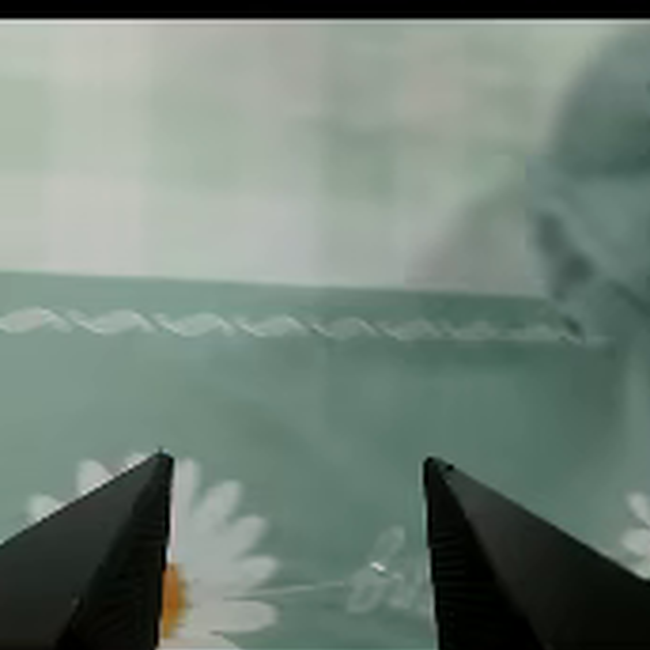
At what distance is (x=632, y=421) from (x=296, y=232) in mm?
209

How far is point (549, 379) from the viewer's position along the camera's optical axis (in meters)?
0.454

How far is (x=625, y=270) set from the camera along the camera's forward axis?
0.481 meters

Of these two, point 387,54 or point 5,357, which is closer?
point 5,357

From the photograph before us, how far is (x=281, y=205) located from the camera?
401mm

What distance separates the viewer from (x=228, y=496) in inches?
14.80

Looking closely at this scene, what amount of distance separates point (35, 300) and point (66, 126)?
7.2 cm

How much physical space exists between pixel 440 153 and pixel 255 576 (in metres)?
0.215

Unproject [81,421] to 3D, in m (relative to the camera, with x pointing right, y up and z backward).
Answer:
(-0.095, -0.038, -0.353)

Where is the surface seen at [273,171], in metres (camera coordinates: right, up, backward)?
(-0.022, 0.067, -0.401)

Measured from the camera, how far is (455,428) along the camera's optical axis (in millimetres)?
428

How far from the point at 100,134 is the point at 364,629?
239mm

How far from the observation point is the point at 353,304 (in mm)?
411

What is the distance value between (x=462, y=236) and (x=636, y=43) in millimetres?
160

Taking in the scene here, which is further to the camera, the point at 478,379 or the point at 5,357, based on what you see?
the point at 478,379

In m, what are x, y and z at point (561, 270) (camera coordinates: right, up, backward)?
(0.120, 0.028, -0.463)

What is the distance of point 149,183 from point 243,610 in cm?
18.1

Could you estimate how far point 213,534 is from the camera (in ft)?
1.217

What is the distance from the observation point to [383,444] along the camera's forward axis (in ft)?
1.346

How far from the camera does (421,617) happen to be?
408 mm
